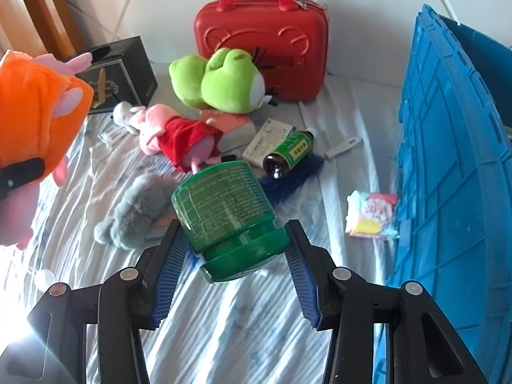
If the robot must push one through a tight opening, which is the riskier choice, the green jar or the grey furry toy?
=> the grey furry toy
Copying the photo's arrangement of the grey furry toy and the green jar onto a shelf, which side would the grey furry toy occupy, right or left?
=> left
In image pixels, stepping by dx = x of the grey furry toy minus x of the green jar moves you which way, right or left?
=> left
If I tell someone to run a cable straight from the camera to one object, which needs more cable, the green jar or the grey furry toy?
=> the grey furry toy
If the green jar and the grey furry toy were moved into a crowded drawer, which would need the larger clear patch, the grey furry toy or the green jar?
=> the grey furry toy
